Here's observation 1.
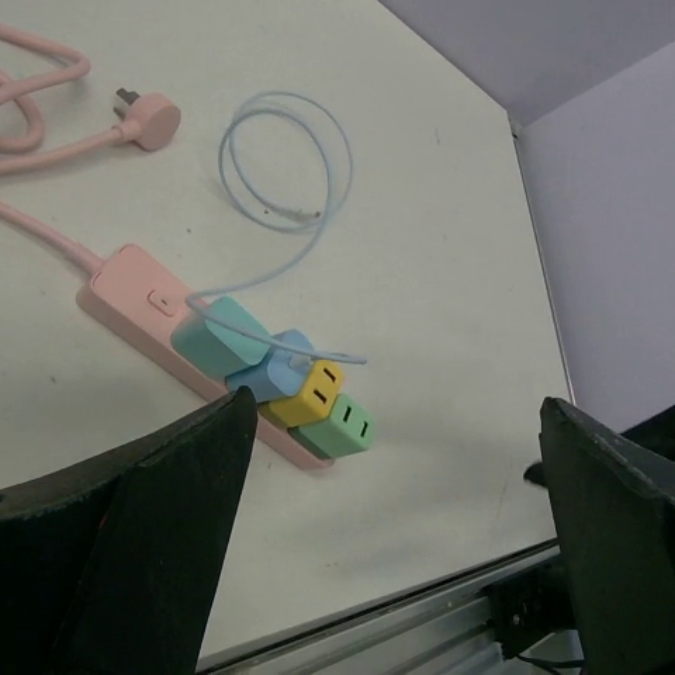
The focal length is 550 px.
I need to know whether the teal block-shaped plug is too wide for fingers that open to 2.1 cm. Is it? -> yes
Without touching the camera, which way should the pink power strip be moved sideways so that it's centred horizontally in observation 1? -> right
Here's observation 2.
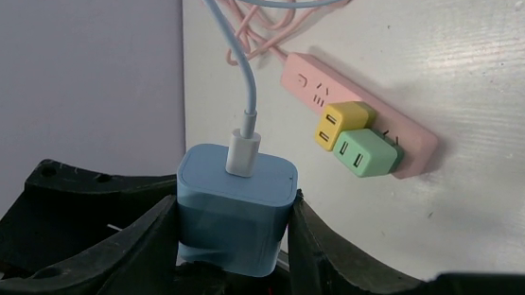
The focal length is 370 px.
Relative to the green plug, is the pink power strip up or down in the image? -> up
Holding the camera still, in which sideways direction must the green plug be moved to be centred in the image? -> left
